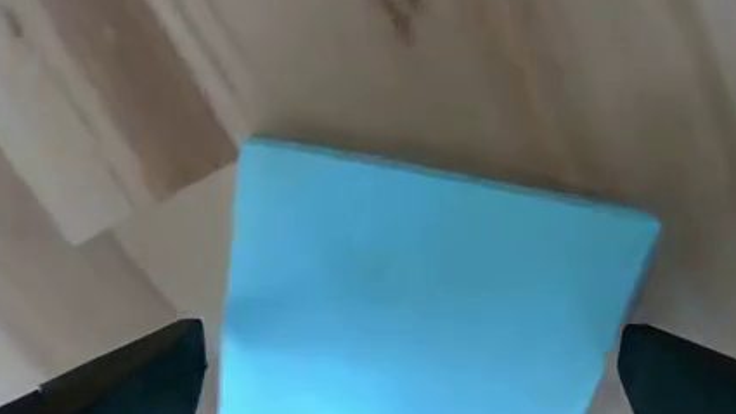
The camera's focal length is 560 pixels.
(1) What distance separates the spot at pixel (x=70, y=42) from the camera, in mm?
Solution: About 107 mm from the camera.
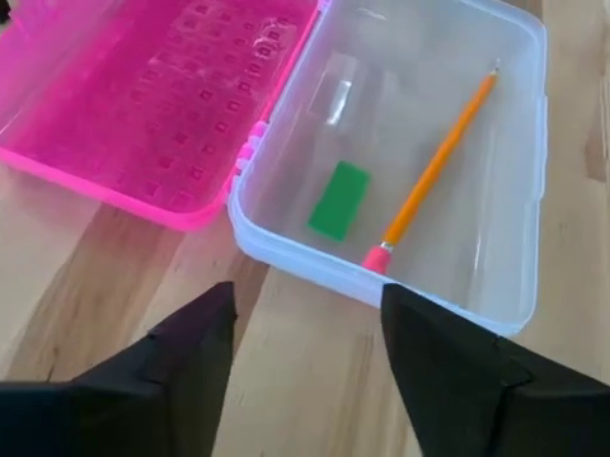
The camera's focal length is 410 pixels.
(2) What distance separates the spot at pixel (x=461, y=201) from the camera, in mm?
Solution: About 235 mm from the camera.
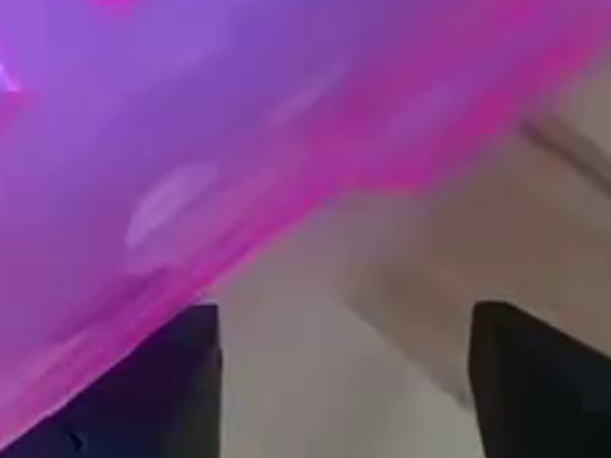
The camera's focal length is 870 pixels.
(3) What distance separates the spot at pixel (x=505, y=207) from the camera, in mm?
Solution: About 124 mm from the camera.
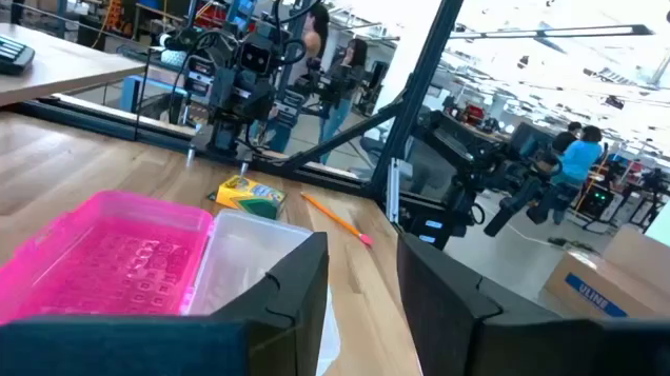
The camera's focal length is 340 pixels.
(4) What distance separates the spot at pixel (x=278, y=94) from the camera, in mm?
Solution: About 579 mm from the camera.
